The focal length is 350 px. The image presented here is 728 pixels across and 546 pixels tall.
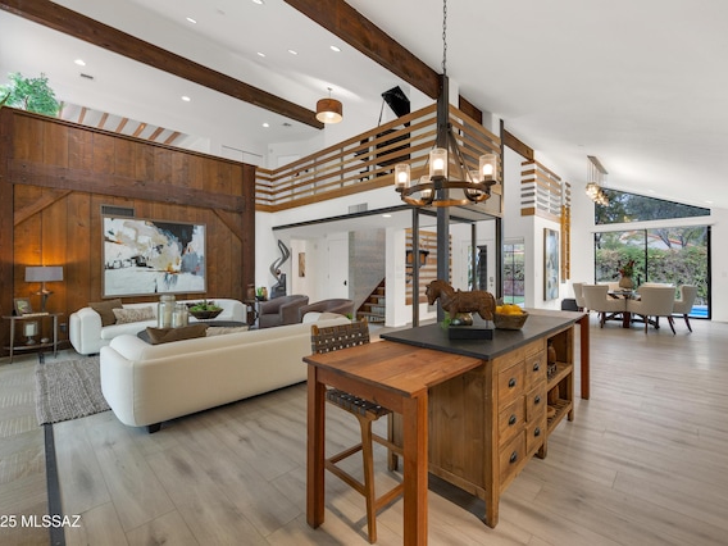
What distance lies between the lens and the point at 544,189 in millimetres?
8035

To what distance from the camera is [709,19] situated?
2188 millimetres

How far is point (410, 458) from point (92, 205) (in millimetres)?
7102

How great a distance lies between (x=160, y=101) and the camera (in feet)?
26.2

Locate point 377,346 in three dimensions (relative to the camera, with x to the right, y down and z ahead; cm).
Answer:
(9, 44, 207)

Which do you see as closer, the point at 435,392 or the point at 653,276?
the point at 435,392

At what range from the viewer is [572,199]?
987 cm

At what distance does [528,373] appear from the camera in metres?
2.10

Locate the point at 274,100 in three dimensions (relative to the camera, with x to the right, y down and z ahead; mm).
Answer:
(-2069, -4054, 8307)

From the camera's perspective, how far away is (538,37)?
3.01 meters

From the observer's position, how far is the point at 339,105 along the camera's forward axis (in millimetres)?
6538

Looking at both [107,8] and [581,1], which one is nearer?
[581,1]

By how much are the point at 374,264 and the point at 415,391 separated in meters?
7.82

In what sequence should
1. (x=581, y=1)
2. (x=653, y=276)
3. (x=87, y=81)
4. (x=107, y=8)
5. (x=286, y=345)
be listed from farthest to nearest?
1. (x=653, y=276)
2. (x=87, y=81)
3. (x=107, y=8)
4. (x=286, y=345)
5. (x=581, y=1)

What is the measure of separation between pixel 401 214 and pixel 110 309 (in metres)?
4.99

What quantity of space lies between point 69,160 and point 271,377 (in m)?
5.46

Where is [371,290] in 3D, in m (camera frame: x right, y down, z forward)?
(0.21, 0.45, 8.94)

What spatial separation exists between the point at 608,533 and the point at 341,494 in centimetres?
138

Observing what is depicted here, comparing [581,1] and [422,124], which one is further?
[422,124]

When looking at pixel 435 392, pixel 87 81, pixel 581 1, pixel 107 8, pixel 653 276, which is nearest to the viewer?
pixel 435 392

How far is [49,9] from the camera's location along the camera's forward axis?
5.27 m

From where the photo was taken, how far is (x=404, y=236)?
25.3ft

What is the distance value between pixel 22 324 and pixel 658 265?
13.2m
